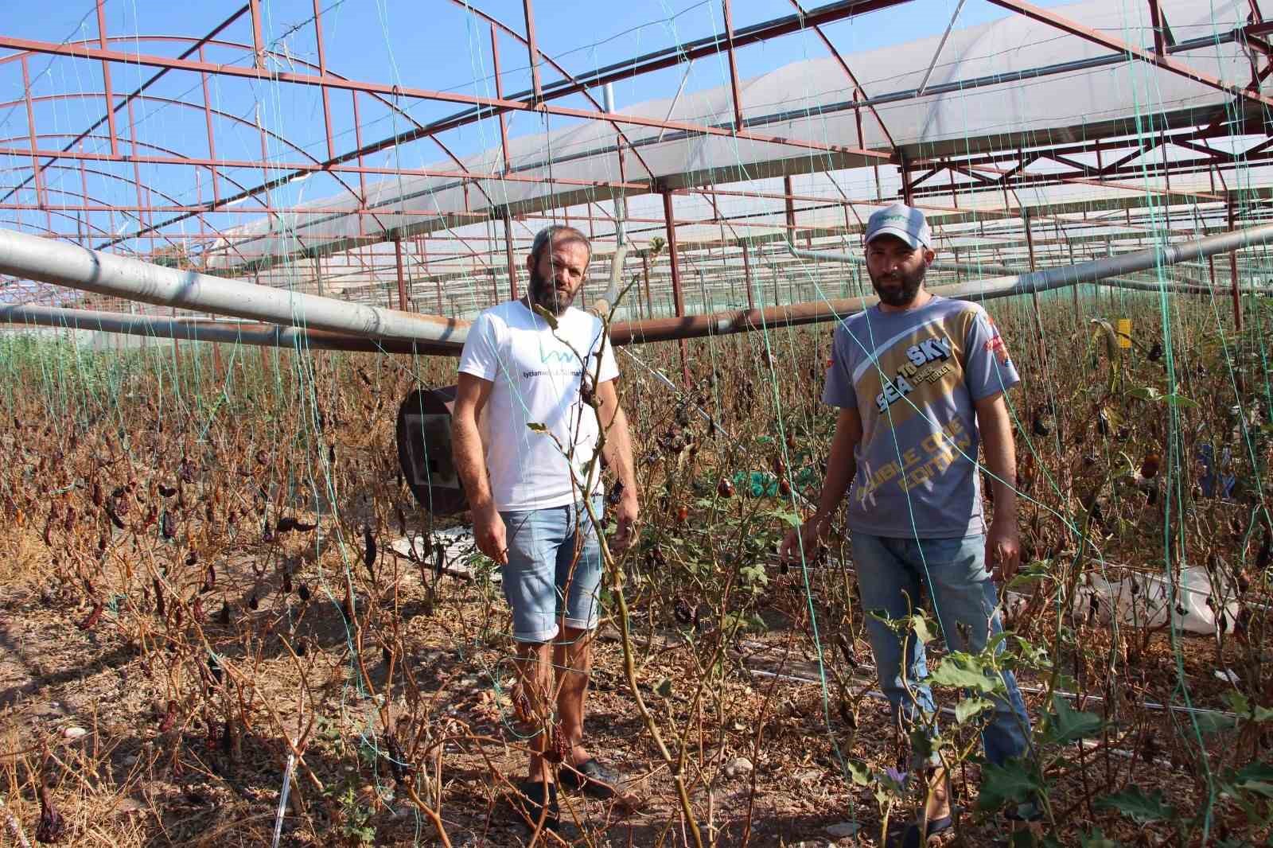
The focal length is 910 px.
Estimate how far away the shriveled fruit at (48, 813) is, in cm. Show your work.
Edges: (46, 783), (43, 844)
Actual size: about 10.2 cm
Size in the image = sqrt((46 - 43)^2 + (844 - 783)^2) = 61 px
Distance from the camera = focal length * actual size / size in the image = 910 * 10.2 / 61 = 152.2 cm
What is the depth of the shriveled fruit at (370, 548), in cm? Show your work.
Edges: (370, 527), (370, 577)
Actual size: about 10.7 cm
Size in the image = 577 - 527 = 50 px
Distance from the camera = focal length * actual size / size in the image = 910 * 10.7 / 50 = 194.7 cm
